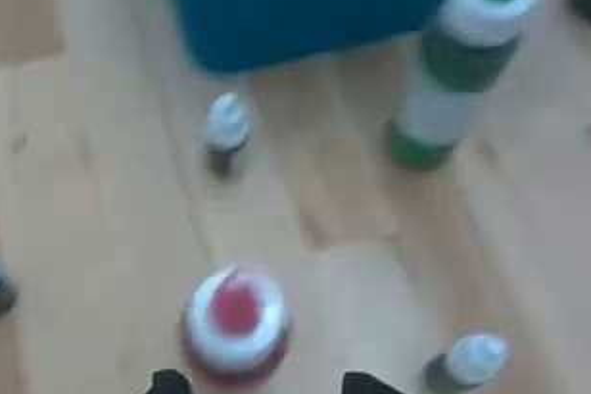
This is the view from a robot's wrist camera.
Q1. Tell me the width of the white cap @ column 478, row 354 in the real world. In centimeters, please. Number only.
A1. 2.3

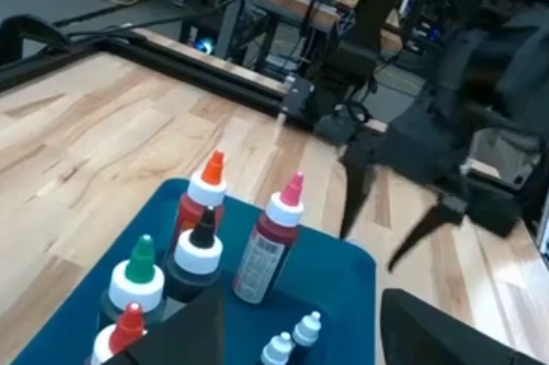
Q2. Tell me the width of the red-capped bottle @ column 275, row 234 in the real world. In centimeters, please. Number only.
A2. 3.3

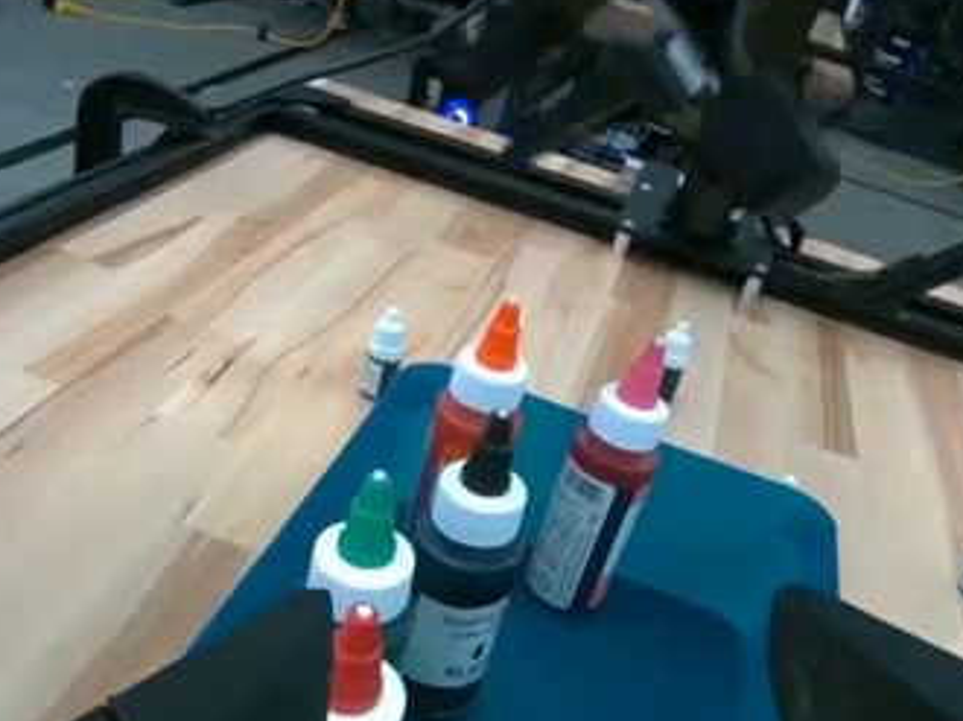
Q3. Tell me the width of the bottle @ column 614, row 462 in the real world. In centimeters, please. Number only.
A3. 3.2

